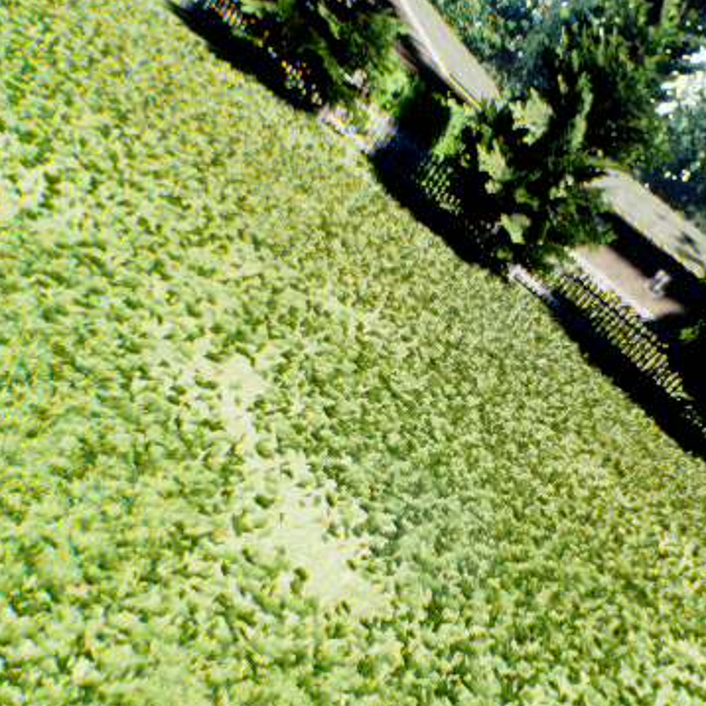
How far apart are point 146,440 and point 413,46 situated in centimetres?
2500

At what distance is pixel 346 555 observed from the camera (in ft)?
13.0

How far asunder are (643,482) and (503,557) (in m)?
5.09

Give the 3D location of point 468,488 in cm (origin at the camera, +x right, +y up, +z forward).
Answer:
(106, -123, 552)

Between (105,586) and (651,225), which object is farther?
(651,225)

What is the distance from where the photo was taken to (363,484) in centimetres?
466

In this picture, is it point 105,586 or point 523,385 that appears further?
point 523,385

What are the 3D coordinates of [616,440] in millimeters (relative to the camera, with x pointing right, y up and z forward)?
(4295, -1433, 9599)

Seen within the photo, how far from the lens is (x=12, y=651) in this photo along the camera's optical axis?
2.52m

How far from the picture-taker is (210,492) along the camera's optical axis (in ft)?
12.2

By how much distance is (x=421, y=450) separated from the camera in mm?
5541

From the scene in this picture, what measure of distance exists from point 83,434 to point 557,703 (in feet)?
10.8

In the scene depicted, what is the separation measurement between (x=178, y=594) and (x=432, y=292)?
816cm

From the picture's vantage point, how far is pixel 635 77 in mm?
12546

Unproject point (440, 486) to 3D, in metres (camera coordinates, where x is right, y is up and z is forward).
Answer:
(0.76, -1.14, 5.21)

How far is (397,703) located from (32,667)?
5.48ft

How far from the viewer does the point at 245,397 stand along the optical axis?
4845 millimetres

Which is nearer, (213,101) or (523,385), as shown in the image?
(523,385)

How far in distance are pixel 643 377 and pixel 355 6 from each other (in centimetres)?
1286

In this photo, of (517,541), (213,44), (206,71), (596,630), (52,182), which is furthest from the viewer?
(213,44)

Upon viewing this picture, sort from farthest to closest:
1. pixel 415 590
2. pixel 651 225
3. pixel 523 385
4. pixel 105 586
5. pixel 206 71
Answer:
1. pixel 651 225
2. pixel 206 71
3. pixel 523 385
4. pixel 415 590
5. pixel 105 586

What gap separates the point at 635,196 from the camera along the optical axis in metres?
38.2

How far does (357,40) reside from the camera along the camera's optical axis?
16.4 meters
